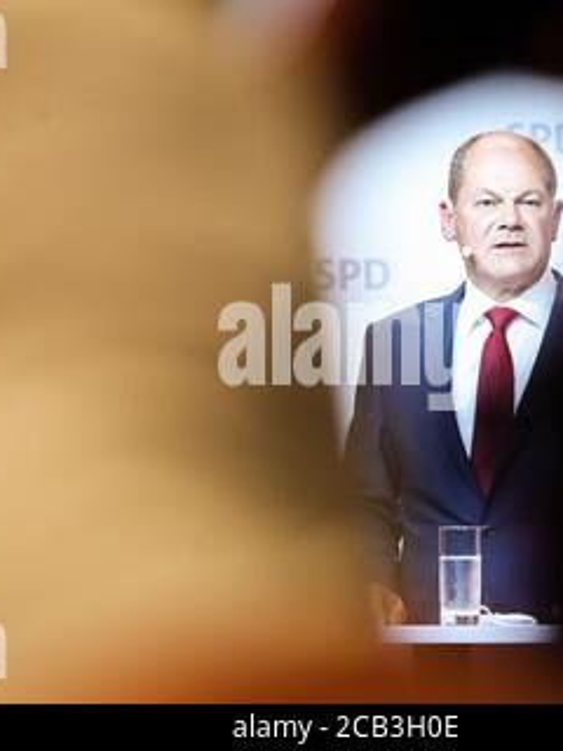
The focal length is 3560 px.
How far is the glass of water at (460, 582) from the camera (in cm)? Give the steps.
Endpoints: (461, 525), (460, 625)
True span ~ 18.3 cm
Span in pixels = sqrt((461 - 460)**2 + (625 - 525)**2) = 100 px
Depth = focal length * true span / span in pixels = 3560 * 18.3 / 100 = 651.5 cm
